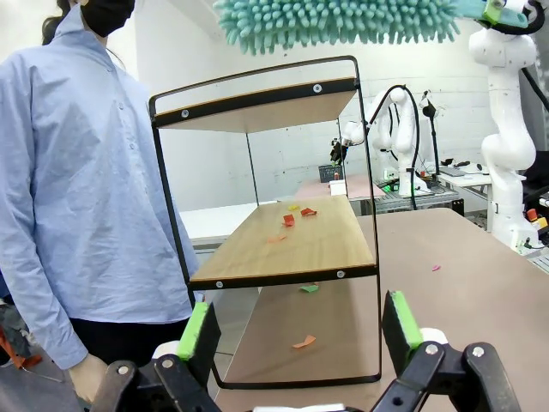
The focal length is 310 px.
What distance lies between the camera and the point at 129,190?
0.479 metres

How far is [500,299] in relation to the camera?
0.419m

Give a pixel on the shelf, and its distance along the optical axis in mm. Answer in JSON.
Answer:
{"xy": [258, 258], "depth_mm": 376}

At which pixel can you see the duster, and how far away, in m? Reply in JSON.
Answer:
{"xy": [343, 21], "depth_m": 0.278}

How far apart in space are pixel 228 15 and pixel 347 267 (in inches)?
11.78

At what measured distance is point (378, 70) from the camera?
318.0 cm

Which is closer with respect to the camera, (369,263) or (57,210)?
(369,263)

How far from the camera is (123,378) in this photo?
3.37 inches

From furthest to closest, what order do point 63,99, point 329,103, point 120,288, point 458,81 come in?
point 458,81
point 120,288
point 63,99
point 329,103

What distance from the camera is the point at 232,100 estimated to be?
28.8cm

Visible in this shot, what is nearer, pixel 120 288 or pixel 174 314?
pixel 120 288

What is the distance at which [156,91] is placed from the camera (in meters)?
2.001

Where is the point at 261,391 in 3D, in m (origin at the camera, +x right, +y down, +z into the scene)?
(-0.017, 0.229, 0.347)

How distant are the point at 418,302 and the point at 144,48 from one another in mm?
2189

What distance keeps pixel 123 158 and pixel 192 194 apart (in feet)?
6.701

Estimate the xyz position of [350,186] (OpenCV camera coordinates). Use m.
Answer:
(0.516, -0.162, 2.071)

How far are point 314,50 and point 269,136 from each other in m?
1.139

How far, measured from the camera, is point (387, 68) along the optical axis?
3.161 m

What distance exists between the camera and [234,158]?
11.787ft
